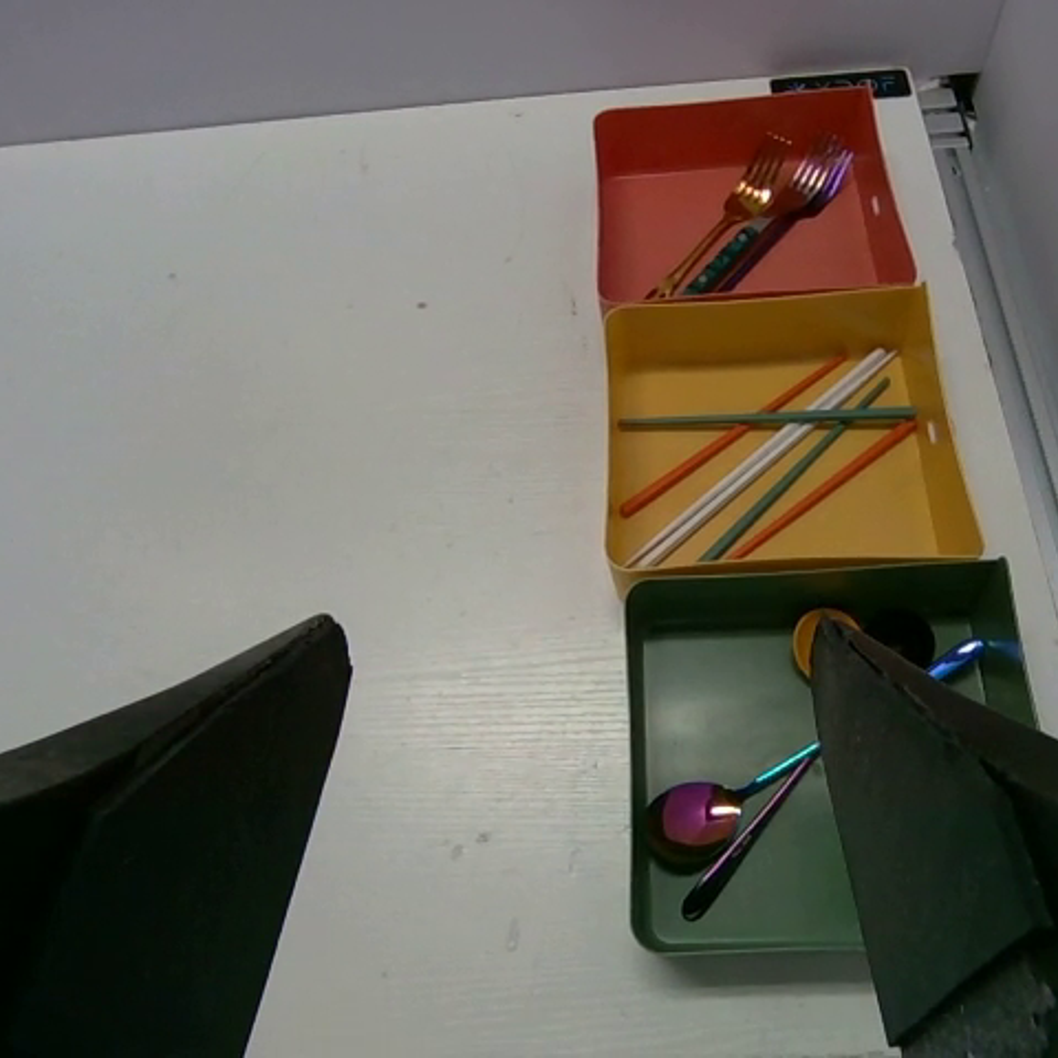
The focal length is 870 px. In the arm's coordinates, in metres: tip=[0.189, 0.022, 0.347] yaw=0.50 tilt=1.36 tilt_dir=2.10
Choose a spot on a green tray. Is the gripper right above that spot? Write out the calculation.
Green tray: at (717, 693)
Spot straight below the gripper: (664, 867)
Gap right in the image ≈ 0.032 m
Gap up in the image ≈ 0.093 m
Image right, in the arm's axes = (cos(yaw), sin(yaw)) = (cos(0.50), sin(0.50)) = (0.878, 0.479)
Image up, in the arm's axes = (-sin(yaw), cos(yaw)) = (-0.479, 0.878)
Move = gap right × image right + gap up × image up = 0.032 × (0.878, 0.479) + 0.093 × (-0.479, 0.878) = (-0.016, 0.097) m
Goal = tip + move = (0.189, 0.022) + (-0.016, 0.097) = (0.173, 0.119) m
Distance to move = √((-0.016)² + 0.097²) = 0.098 m
Lined up (within 0.02 m)? 0.098 ≥ 0.02, so no
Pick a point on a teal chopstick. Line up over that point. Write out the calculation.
Teal chopstick: at (796, 472)
Spot straight below the gripper: (664, 867)
Gap right in the image ≈ 0.087 m
Gap up in the image ≈ 0.233 m
Image right, in the arm's axes = (cos(yaw), sin(yaw)) = (cos(0.50), sin(0.50)) = (0.878, 0.479)
Image up, in the arm's axes = (-sin(yaw), cos(yaw)) = (-0.479, 0.878)
Move = gap right × image right + gap up × image up = 0.087 × (0.878, 0.479) + 0.233 × (-0.479, 0.878) = (-0.035, 0.246) m
Goal = tip + move = (0.189, 0.022) + (-0.035, 0.246) = (0.154, 0.268) m
Distance to move = √((-0.035)² + 0.246²) = 0.248 m
Lined up to begin with (within 0.02 m)? 0.248 ≥ 0.02, so no
